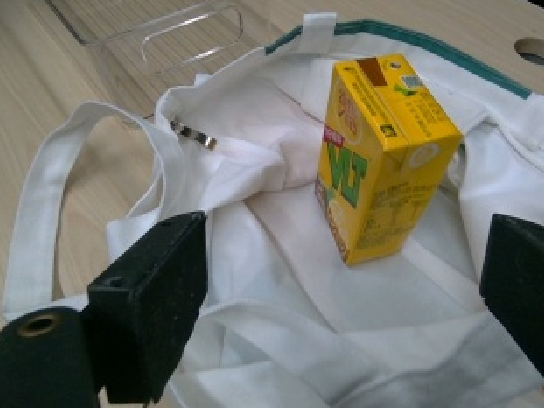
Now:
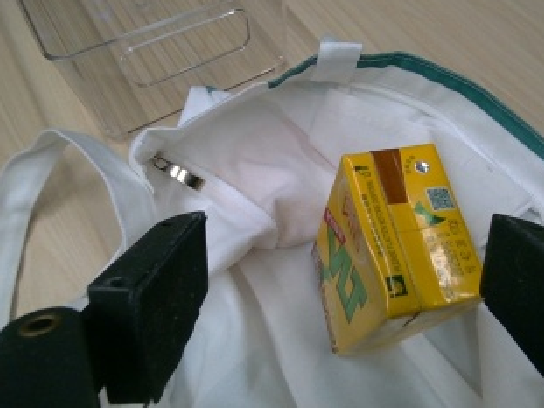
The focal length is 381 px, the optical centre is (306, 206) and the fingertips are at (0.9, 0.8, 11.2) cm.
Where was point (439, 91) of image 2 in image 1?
[403, 48]
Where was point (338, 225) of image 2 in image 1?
[336, 131]
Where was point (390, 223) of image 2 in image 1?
[377, 97]
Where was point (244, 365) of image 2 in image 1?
[269, 267]
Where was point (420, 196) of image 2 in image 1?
[396, 81]
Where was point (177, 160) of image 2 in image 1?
[192, 126]
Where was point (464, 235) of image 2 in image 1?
[432, 100]
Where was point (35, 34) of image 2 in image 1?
[69, 26]
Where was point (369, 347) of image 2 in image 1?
[376, 257]
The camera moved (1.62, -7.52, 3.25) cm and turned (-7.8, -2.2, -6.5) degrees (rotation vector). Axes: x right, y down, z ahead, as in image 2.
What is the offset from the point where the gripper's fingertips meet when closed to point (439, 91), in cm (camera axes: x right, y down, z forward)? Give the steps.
Same point in image 1: (403, 48)
Lens distortion: small
Without the rotation = (403, 48) rotated by (7.8, 2.2, 6.5) degrees = (448, -5)
Disparity in y = -5 - 91 = -96 px
Pixels from centre = -5 - 206 = -211 px
Depth = (focal length × move down - pixels from centre × move ahead) / disparity = (381 × (-7.52) - (-211) × 3.25) / (-96) = (-2865.12 - (-685.75)) / (-96) = -2179.37 / (-96) = 22.7 cm
Right of the camera = (x - centre x) × depth / focal length = (439 - 306) × 22.7 / 381 = 7.9 cm
Down from the camera = (y - centre y) × depth / focal length = (91 - 206) × 22.7 / 381 = -6.9 cm
Offset = (right, down, depth) - fingertips = (7.9, -6.9, 22.7) - (0.9, 0.8, 11.2) = (7.0, -7.7, 11.5) cm
If I closed now, would that point be between the fingertips? no
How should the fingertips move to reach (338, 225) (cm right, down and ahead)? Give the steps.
Same point in image 1: (336, 131)
Lens distortion: small
Without the rotation = (336, 131) rotated by (7.8, 2.2, 6.5) degrees = (364, 80)
Disparity in y = 80 - 225 = -145 px
Pixels from centre = 80 - 206 = -126 px
Depth = (focal length × move down - pixels from centre × move ahead) / disparity = (381 × (-7.52) - (-126) × 3.25) / (-145) = (-2865.12 - (-409.5)) / (-145) = -2455.62 / (-145) = 16.9 cm
Right of the camera = (x - centre x) × depth / focal length = (338 - 306) × 16.9 / 381 = 1.4 cm
Down from the camera = (y - centre y) × depth / focal length = (225 - 206) × 16.9 / 381 = 0.8 cm
Offset = (right, down, depth) - fingertips = (1.4, 0.8, 16.9) - (0.9, 0.8, 11.2) = (0.5, 0.0, 5.7) cm
If I closed now, would that point be between the fingertips? no
